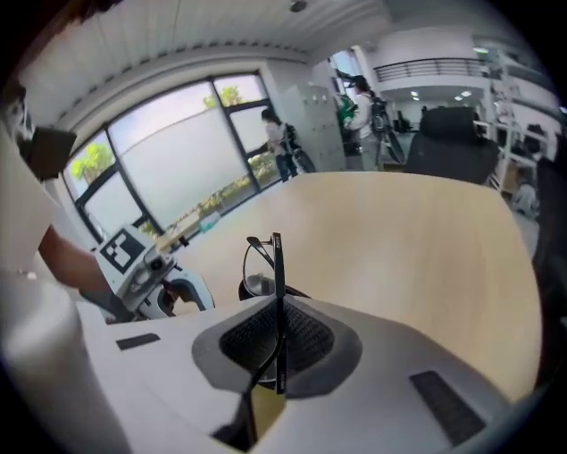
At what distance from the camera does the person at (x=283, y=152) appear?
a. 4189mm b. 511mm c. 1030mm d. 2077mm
d
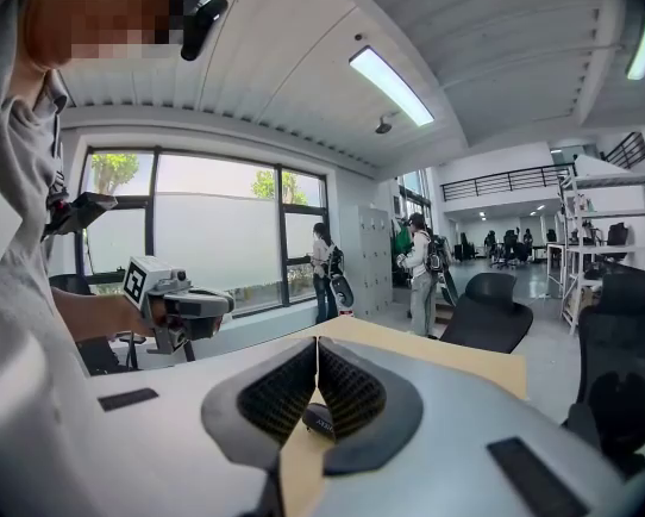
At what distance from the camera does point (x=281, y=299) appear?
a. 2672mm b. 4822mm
a
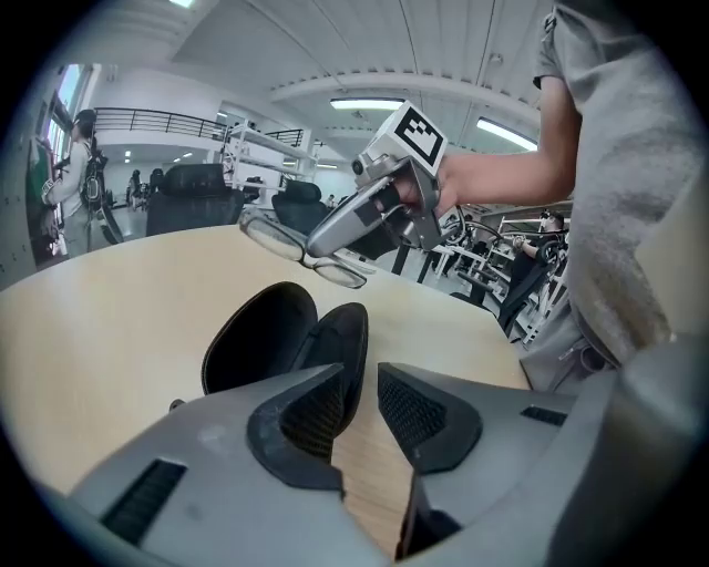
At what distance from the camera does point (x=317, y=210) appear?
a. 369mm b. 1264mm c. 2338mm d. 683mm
b
